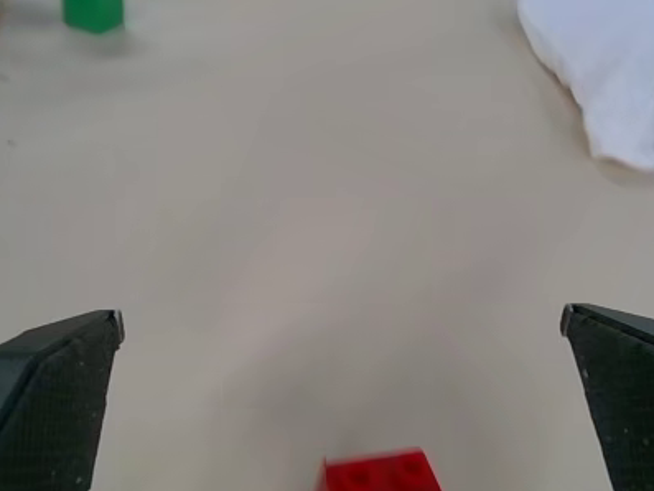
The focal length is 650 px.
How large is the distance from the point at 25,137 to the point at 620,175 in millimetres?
372

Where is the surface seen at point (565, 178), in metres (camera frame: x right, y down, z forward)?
(0.153, -0.043, 0.422)

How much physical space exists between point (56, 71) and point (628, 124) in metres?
0.380

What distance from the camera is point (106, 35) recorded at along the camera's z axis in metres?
0.464

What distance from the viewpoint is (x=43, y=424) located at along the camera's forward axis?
0.071 m

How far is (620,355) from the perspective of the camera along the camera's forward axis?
0.289ft

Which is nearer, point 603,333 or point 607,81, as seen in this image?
point 603,333

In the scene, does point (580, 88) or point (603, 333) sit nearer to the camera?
point (603, 333)

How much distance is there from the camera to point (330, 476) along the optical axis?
17.0 cm

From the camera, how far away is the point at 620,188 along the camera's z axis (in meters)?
0.425

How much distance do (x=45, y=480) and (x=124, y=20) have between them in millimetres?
476

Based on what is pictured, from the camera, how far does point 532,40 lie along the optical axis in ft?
1.990

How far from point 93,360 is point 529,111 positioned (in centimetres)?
46.6

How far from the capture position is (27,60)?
0.415 meters

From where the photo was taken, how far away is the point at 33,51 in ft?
1.395

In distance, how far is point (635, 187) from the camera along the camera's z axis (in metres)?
0.429

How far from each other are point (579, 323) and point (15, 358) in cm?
8.2

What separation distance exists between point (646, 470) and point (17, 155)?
1.085ft

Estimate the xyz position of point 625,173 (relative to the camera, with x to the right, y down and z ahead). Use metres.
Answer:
(0.201, -0.048, 0.443)

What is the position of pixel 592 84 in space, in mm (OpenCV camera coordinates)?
(197, -119, 489)
